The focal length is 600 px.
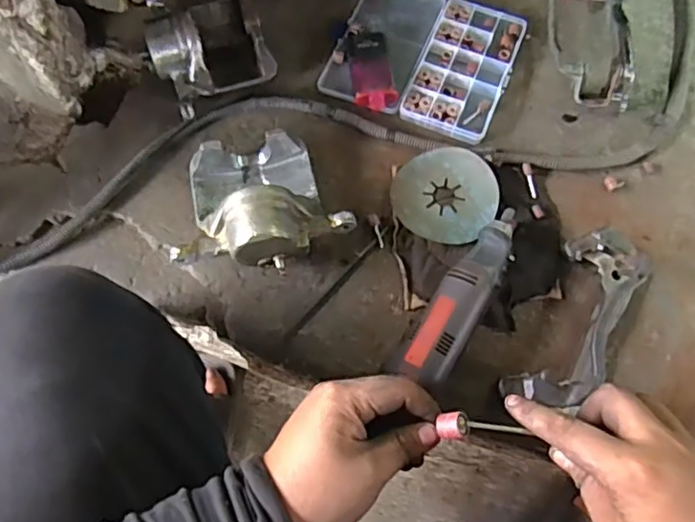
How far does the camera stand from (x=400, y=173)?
648mm

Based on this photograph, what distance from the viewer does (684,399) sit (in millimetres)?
576

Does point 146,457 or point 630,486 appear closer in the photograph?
point 630,486

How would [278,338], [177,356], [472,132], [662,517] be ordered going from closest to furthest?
[662,517] < [177,356] < [278,338] < [472,132]

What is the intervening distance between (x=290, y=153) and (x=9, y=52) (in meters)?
0.29

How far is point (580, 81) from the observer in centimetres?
65.3

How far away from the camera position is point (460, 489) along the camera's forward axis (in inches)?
29.92

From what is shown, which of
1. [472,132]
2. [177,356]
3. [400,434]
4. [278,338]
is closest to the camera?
[400,434]

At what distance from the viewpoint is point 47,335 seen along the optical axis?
349 millimetres

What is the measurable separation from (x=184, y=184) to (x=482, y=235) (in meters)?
0.32

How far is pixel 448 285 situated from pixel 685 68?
1.311ft

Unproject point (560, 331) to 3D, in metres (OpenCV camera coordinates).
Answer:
(0.209, 0.069, 0.597)

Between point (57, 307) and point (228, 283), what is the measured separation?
256mm

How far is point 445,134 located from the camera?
66.4 cm

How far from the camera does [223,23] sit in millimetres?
696

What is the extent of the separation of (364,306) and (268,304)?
9.6 centimetres

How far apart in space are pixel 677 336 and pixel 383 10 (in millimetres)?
481

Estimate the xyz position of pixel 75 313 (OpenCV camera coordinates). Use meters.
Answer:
(-0.164, 0.031, 0.362)

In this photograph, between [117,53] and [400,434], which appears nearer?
[400,434]

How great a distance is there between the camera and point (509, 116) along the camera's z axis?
680 millimetres

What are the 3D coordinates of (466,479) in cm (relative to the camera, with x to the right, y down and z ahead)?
(14.9, 27.2, 76.3)

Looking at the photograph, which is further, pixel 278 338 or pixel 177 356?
pixel 278 338

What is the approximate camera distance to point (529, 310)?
1.979 ft
